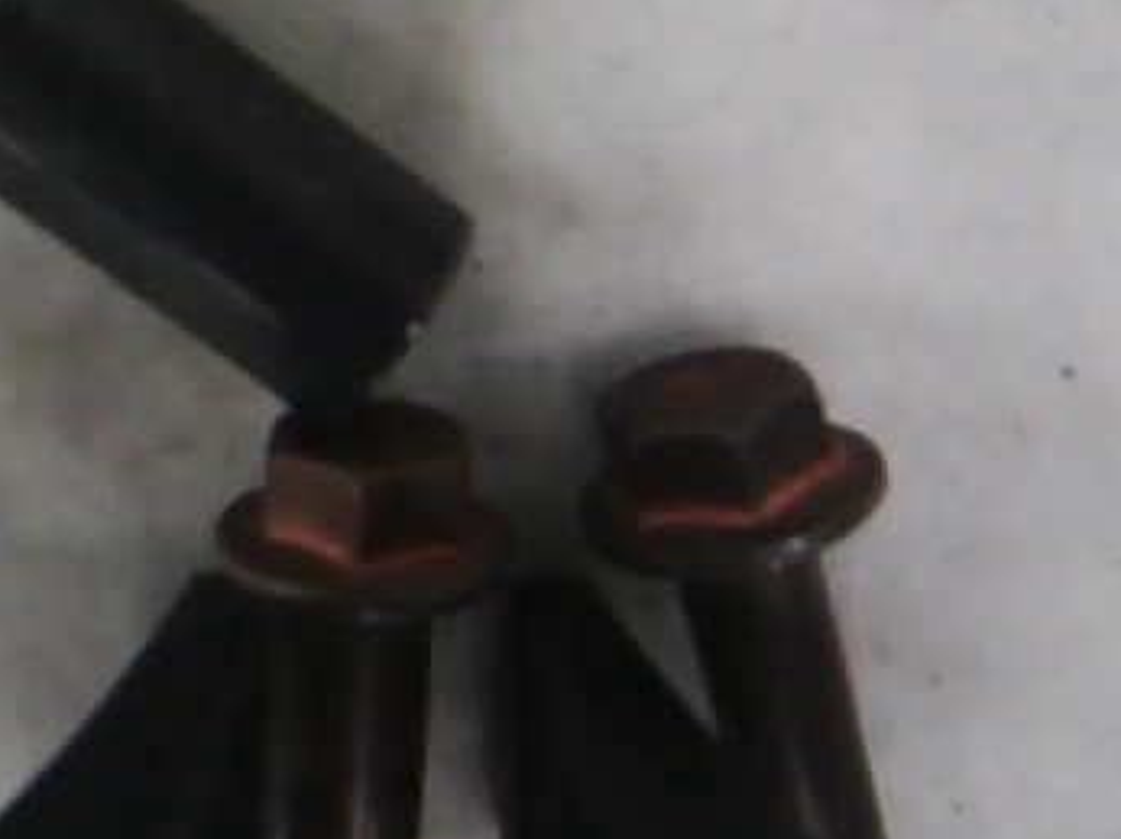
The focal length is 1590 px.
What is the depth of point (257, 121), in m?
0.10
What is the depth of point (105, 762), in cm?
8.7
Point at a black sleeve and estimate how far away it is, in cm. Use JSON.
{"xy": [199, 208], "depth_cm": 10.1}
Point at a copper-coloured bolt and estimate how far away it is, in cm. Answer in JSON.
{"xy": [361, 516], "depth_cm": 10.4}
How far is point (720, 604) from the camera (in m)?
0.11
